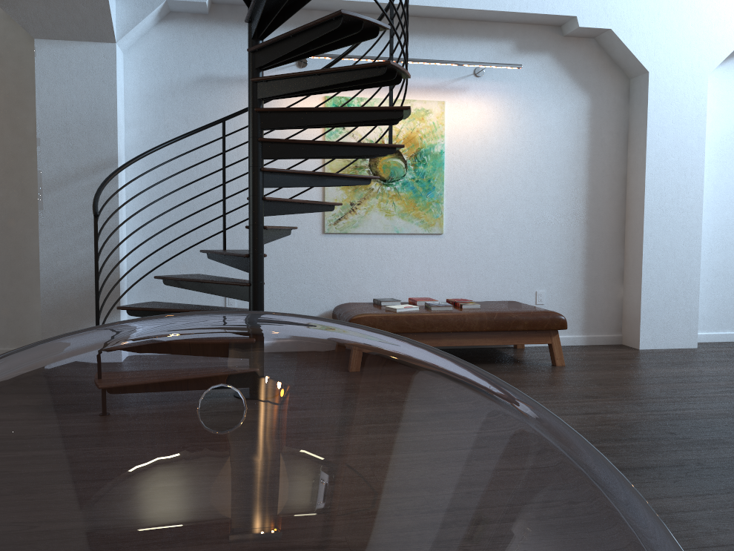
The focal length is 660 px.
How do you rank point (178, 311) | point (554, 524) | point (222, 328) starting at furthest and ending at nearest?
point (178, 311) → point (222, 328) → point (554, 524)

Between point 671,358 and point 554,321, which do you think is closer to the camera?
point 554,321

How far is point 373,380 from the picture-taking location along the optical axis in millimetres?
549

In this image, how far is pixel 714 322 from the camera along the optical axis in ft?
21.6

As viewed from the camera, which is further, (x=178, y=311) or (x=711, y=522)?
(x=178, y=311)

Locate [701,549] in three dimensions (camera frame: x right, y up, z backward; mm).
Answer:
(1149, -944, -2272)

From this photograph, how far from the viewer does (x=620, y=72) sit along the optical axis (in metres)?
6.23

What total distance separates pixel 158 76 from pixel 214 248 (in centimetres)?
151

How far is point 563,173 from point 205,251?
341 cm

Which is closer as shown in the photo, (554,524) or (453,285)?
(554,524)

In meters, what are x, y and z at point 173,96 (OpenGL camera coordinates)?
(-1.64, 1.51, -5.53)

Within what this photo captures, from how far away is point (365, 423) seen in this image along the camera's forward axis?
543mm

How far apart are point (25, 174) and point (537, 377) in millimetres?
4391

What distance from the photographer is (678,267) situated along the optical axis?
6150 millimetres

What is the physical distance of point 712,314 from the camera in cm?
658

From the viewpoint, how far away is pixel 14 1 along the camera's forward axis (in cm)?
480

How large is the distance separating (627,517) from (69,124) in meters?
5.49

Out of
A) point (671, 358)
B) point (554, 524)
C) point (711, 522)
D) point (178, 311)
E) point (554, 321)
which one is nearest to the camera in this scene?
point (554, 524)

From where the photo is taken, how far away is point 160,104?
5.52m

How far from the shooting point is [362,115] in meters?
4.14

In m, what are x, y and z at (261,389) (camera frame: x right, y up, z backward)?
(-0.09, -0.10, -0.55)

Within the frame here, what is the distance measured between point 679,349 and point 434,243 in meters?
2.50

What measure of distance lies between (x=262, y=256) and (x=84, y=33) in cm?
243
